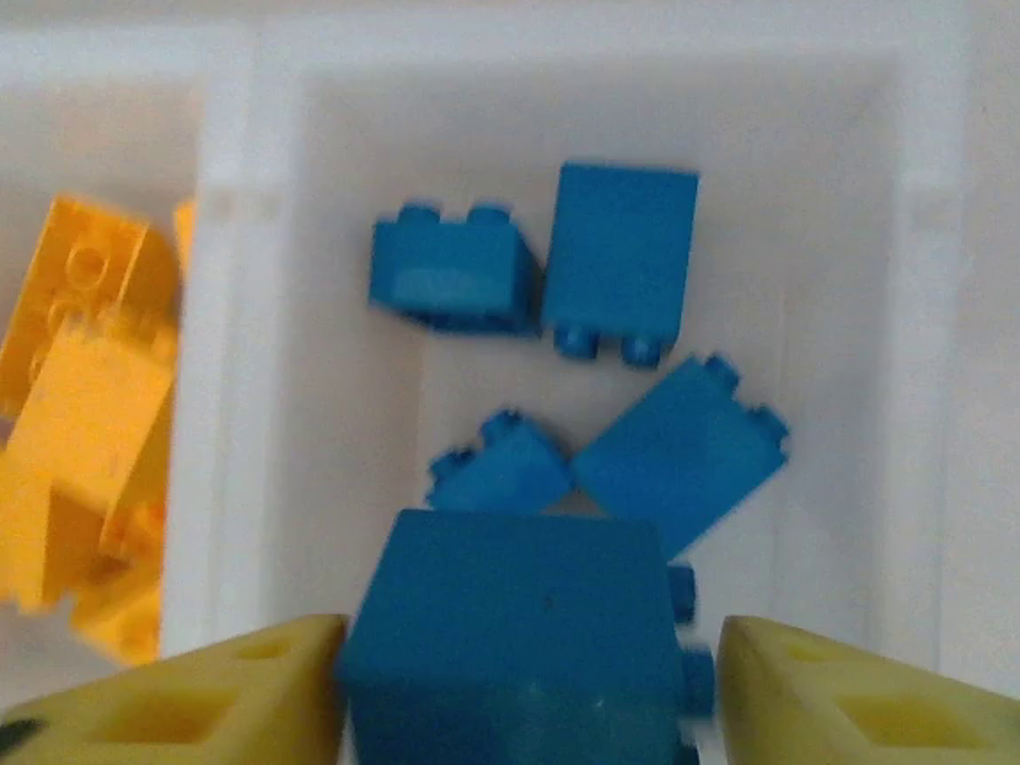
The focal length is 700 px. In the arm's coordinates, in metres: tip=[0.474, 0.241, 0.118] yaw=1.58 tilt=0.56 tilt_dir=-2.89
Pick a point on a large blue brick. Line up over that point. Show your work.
Large blue brick: at (515, 668)
Spot straight below the gripper: (538, 650)
Error right in the picture ≈ 0.000 m
Error up in the picture ≈ 0.004 m
Picture right, in the arm's axes = (cos(yaw), sin(yaw)) = (cos(1.58), sin(1.58)) = (-0.009, 1.000)
Picture up, in the arm's axes = (-sin(yaw), cos(yaw)) = (-1.000, -0.009)
Move = error right · picture right + error up · picture up = 0.000 · (-0.009, 1.000) + 0.004 · (-1.000, -0.009) = (-0.004, 0.000) m
Goal = tip + move = (0.474, 0.241) + (-0.004, 0.000) = (0.470, 0.241) m
Distance to move = √((-0.004)² + 0.000²) = 0.004 m
Already lined up (within 0.02 m)? 0.004 < 0.02, so yes
